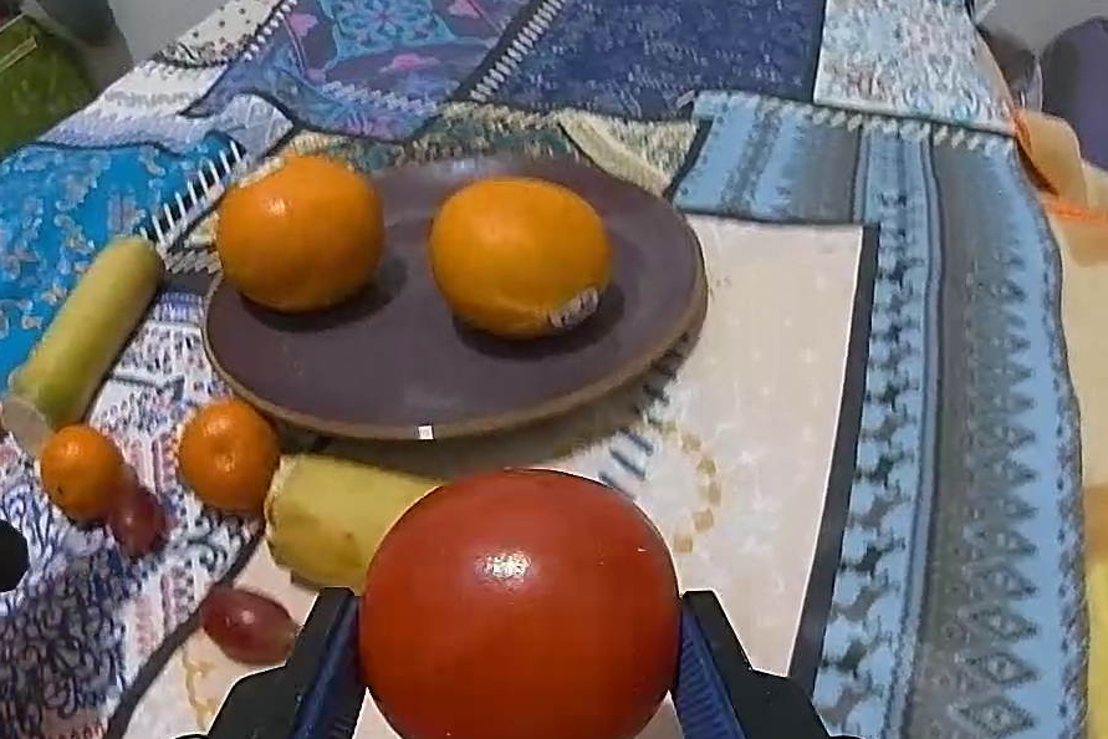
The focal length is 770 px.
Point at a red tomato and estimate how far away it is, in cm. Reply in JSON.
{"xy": [522, 597], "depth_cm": 10.0}
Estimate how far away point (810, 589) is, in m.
0.20
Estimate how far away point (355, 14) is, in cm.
50.4
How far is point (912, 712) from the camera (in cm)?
16.6
